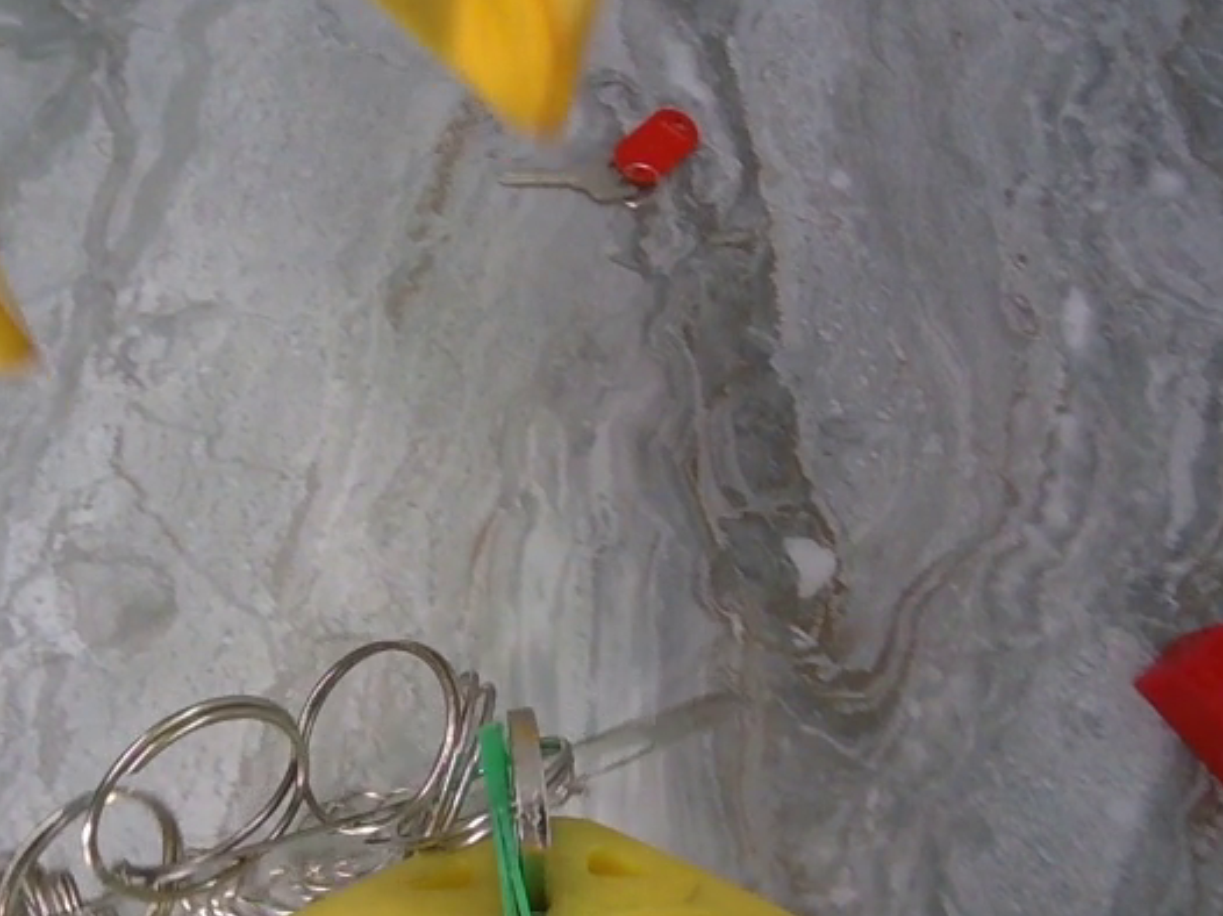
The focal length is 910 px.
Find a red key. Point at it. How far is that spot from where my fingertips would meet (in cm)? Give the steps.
Where the fingertips would meet: pixel (524, 874), depth ≈ 9.3 cm
Red key: pixel (663, 140), depth ≈ 36.4 cm
Ahead = object depth - fingertip depth = 36.4 - 9.3 = 27.1 cm
Right of the fingertips ≈ 5.9 cm
Down from the fingertips ≈ -19.2 cm
Total distance = √(ahead² + right² + down²) = √(27.1² + 5.9² + (-19.2)²) = 33.7 cm
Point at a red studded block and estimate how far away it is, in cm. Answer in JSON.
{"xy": [1200, 682], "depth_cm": 29.8}
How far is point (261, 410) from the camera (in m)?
0.293
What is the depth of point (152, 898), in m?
0.234
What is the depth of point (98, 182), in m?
0.315
